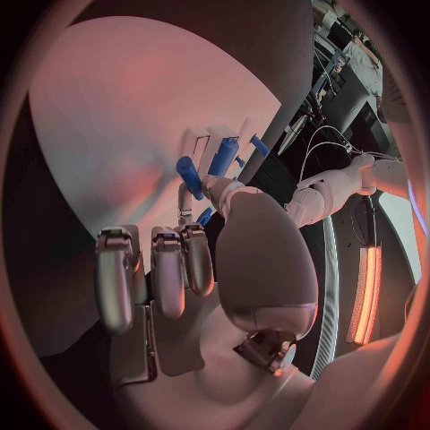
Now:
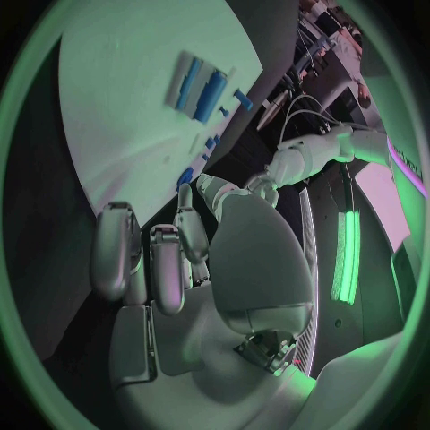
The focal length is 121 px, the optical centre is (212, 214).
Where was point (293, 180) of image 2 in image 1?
[313, 221]
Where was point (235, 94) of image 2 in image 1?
[251, 140]
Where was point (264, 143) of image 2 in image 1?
[286, 166]
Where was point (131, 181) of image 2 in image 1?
[149, 236]
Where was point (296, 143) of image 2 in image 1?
[317, 181]
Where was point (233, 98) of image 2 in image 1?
[249, 145]
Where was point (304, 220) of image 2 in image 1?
[327, 249]
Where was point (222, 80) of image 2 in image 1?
[233, 147]
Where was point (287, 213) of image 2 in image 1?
[310, 242]
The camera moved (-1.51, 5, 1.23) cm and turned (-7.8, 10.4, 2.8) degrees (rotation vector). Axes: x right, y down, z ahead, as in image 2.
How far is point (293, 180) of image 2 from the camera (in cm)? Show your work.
Match in image 1: (313, 221)
Lens distortion: too large to triangulate
Depth ≈ 32.4 cm
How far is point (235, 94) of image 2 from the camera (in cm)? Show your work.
Match in image 1: (251, 140)
Lens distortion: too large to triangulate
Depth ≈ 20.8 cm
